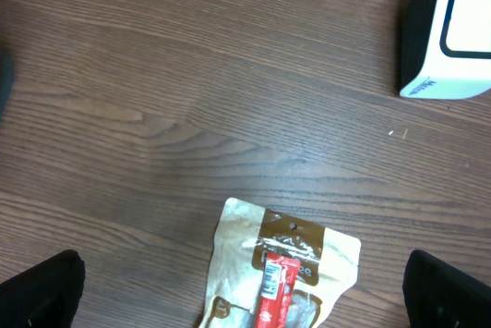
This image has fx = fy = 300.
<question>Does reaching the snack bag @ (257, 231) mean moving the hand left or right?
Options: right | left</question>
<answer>right</answer>
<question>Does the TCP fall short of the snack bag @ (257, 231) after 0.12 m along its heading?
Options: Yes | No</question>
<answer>Yes</answer>
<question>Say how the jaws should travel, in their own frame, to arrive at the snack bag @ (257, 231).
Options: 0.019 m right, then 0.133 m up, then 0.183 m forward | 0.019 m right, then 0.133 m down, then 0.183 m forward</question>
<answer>0.019 m right, then 0.133 m down, then 0.183 m forward</answer>
